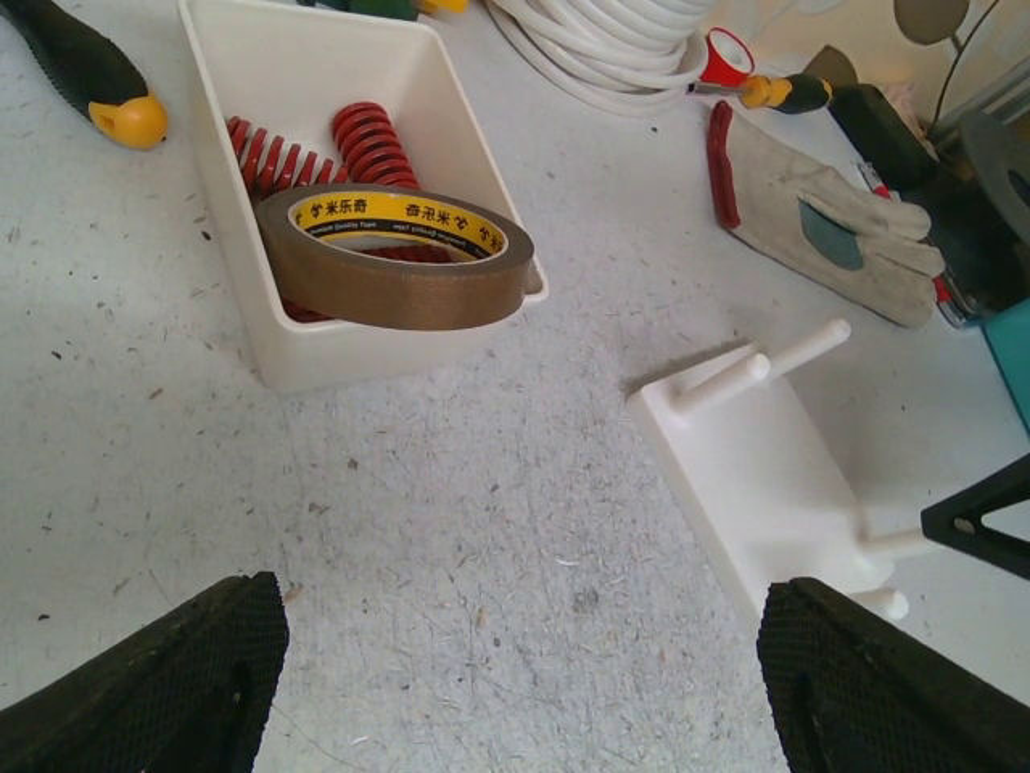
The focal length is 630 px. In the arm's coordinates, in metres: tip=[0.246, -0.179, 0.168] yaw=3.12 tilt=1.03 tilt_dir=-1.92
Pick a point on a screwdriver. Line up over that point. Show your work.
Screwdriver: pixel (87, 68)
Spot straight below the gripper: (319, 682)
Gap right in the picture: about -0.131 m
Gap up in the picture: about 0.214 m
Picture right, in the arm's axes = (cos(yaw), sin(yaw)) = (cos(3.12), sin(3.12)) = (-1.000, 0.022)
Picture up, in the arm's axes = (-sin(yaw), cos(yaw)) = (-0.022, -1.000)
Move = gap right * picture right + gap up * picture up = -0.131 * (-1.000, 0.022) + 0.214 * (-0.022, -1.000) = (0.126, -0.217) m
New position = tip + move = (0.246, -0.179) + (0.126, -0.217) = (0.372, -0.396) m
Length of the move = sqrt(0.126^2 + (-0.217)^2) = 0.251 m
Lined up before the move (within 0.02 m)? 0.251 >= 0.02, so no
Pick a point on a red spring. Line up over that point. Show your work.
Red spring: pixel (269, 173)
Spot straight below the gripper: (319, 682)
Gap right in the picture: about -0.057 m
Gap up in the picture: about 0.193 m
Picture right, in the arm's axes = (cos(yaw), sin(yaw)) = (cos(3.12), sin(3.12)) = (-1.000, 0.022)
Picture up, in the arm's axes = (-sin(yaw), cos(yaw)) = (-0.022, -1.000)
Move = gap right * picture right + gap up * picture up = -0.057 * (-1.000, 0.022) + 0.193 * (-0.022, -1.000) = (0.053, -0.194) m
New position = tip + move = (0.246, -0.179) + (0.053, -0.194) = (0.299, -0.373) m
Length of the move = sqrt(0.053^2 + (-0.194)^2) = 0.201 m
Lined up before the move (within 0.02 m)? 0.201 >= 0.02, so no
